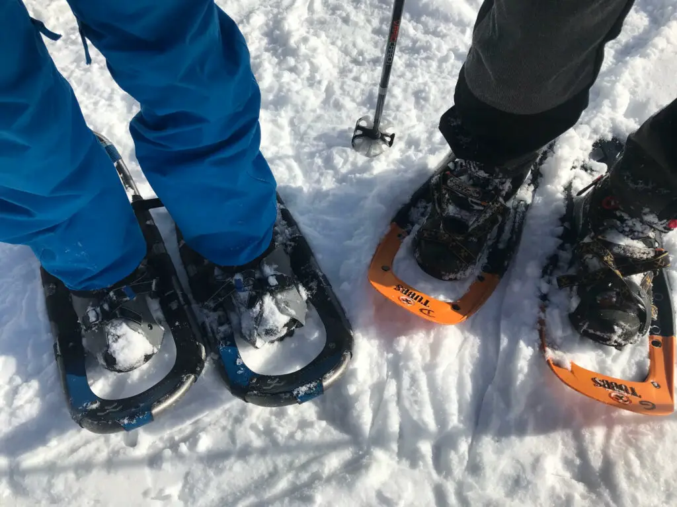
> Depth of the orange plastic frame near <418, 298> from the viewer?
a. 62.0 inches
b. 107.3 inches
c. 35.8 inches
c. 35.8 inches
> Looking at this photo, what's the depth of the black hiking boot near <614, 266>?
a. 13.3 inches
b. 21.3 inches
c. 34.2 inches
c. 34.2 inches
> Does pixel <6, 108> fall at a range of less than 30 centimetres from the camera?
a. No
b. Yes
a. No
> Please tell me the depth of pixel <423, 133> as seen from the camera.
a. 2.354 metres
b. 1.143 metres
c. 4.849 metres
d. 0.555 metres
b. 1.143 metres
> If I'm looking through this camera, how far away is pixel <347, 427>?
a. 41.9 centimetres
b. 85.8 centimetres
b. 85.8 centimetres
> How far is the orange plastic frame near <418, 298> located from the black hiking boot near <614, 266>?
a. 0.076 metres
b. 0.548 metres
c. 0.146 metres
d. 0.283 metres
d. 0.283 metres
